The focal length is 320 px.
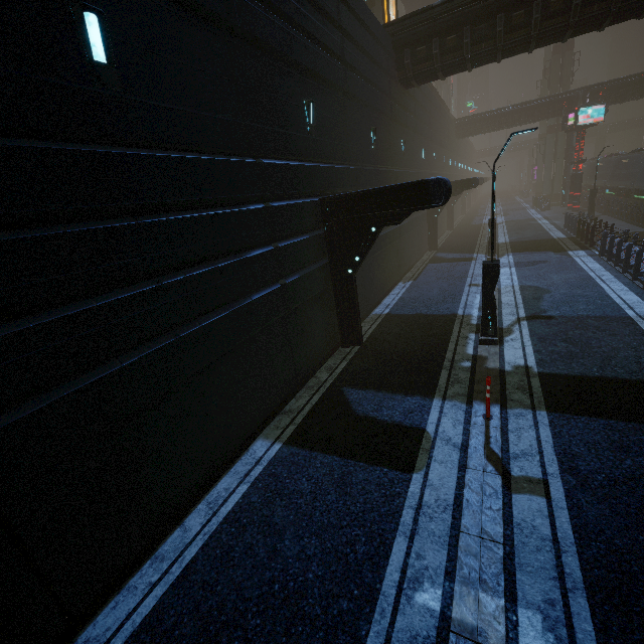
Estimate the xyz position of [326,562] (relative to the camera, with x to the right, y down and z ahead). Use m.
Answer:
(0.06, 3.41, 4.56)

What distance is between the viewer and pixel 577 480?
5.16 metres

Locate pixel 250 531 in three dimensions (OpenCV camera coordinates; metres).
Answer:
(-1.16, 3.39, 5.20)

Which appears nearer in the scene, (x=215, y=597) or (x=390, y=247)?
(x=215, y=597)

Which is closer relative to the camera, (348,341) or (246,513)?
(246,513)

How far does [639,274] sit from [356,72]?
13.5m

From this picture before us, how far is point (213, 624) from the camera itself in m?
4.07

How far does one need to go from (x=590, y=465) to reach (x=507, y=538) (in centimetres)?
216

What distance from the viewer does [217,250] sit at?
20.1 ft

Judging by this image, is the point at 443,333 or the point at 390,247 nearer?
the point at 443,333

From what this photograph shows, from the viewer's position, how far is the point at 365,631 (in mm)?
3773

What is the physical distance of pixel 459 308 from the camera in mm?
13047

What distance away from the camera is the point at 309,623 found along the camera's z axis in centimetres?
393

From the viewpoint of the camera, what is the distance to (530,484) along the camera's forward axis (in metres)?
5.21

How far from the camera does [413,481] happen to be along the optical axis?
5.62 meters

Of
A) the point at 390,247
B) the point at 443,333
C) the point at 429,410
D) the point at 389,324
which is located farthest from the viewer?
the point at 390,247

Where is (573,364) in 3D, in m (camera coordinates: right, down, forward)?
(6.35, 1.08, 8.15)

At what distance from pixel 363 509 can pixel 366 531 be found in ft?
1.25

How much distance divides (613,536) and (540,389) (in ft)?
11.7

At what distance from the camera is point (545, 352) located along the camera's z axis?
8883 mm

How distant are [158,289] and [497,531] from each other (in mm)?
6178

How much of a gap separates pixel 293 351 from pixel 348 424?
2.62 meters

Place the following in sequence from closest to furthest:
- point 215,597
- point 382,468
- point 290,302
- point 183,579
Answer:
point 215,597 < point 183,579 < point 382,468 < point 290,302
